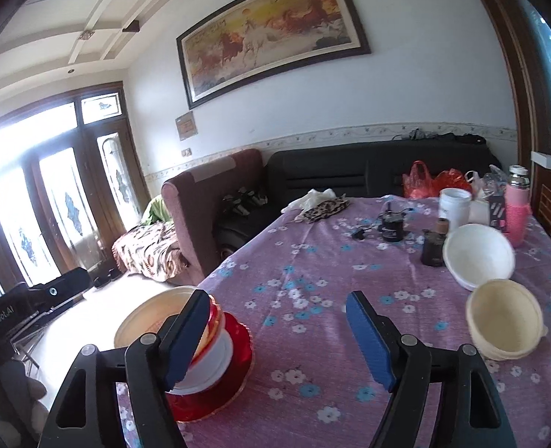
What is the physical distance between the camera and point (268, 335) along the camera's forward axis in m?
0.330

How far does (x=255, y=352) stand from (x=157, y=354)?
0.916ft

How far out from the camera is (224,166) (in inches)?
64.51

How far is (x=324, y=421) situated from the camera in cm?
18.0

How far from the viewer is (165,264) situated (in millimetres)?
1678

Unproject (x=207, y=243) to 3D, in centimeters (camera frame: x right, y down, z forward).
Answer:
(-47.5, 13.7, 154.2)

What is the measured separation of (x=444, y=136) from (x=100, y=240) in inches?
152.18

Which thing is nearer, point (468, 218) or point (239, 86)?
point (468, 218)

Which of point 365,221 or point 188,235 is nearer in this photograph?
point 365,221

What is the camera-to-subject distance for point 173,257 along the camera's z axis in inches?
62.91

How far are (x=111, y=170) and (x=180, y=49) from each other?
186.3 centimetres

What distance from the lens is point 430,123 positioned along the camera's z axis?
129.9 cm

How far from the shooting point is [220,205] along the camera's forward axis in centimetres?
158.4

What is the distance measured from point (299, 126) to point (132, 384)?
78.28 inches

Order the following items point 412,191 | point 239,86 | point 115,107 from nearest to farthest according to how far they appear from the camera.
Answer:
point 412,191 < point 239,86 < point 115,107

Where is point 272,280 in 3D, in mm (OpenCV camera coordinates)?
(-5, 116, 461)

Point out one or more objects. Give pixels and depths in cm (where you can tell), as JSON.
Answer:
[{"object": "charger", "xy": [392, 229], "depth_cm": 48.0}, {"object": "pink bottle", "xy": [518, 213]}, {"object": "small cream bowl", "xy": [505, 323]}, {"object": "white bowl", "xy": [479, 254]}, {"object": "leopard cloth", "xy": [325, 207], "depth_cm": 71.1}, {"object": "white jar", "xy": [454, 206], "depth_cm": 39.2}]

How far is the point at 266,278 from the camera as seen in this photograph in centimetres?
47.0
